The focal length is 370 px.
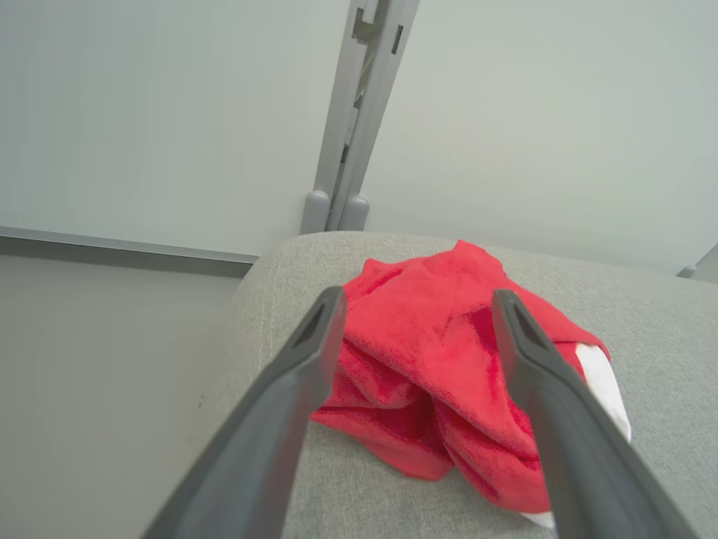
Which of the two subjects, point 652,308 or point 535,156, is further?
point 535,156

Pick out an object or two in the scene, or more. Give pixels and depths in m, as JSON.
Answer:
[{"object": "soft red garment", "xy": [436, 352], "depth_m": 0.160}, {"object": "grey seat", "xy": [711, 390], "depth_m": 0.309}]

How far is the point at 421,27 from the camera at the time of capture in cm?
49.0

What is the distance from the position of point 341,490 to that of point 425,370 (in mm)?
101

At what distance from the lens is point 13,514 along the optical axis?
1.385 ft

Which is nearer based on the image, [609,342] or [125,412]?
[609,342]

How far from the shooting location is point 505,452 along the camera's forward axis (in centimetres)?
15.5

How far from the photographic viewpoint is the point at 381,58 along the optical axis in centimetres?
51.5

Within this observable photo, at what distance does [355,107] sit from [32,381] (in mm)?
584

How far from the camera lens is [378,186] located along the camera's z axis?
653 millimetres

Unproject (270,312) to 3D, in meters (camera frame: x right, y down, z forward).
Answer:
(-0.072, 0.035, 0.313)

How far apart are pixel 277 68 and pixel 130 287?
44.4 centimetres

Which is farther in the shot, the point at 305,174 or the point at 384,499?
the point at 305,174

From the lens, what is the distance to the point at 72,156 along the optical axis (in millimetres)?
562

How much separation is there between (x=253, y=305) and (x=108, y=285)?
467 mm

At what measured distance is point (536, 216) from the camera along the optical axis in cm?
73.4

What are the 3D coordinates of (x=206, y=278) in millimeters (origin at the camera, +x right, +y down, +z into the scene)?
(-284, 16, 731)

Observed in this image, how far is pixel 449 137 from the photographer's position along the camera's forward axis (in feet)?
1.970
